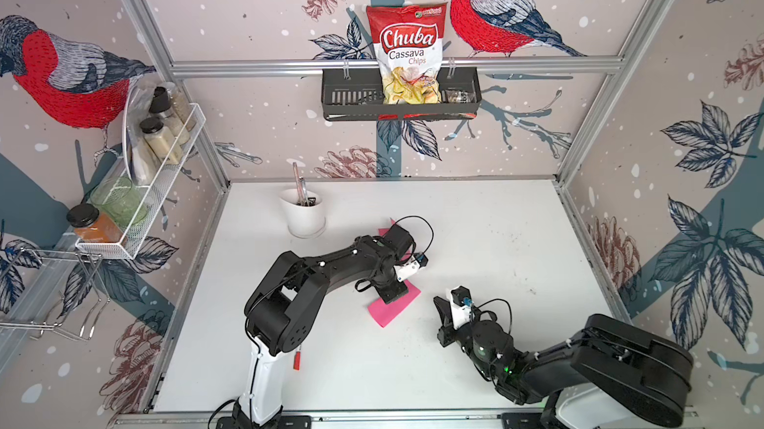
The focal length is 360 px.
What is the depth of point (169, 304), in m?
0.973
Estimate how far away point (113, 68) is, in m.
0.784
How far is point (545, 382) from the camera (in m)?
0.600
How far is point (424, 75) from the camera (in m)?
0.873
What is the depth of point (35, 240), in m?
0.607
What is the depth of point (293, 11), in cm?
87.1
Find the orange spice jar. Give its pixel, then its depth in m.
(89, 225), 0.604 m
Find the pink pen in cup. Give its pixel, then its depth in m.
(300, 186), 1.058 m
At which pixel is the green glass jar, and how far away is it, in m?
(117, 196), 0.721 m
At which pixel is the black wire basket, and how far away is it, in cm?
(345, 91), 96.4 cm
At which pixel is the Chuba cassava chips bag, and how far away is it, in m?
(408, 38), 0.812 m
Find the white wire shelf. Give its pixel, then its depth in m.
(159, 124), 0.774 m
